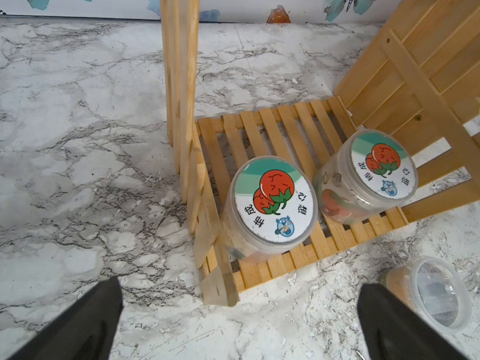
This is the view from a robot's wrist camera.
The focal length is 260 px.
(1) In this image, is the cup lid @ (272, 188) narrower than 4 cm?
Solution: no
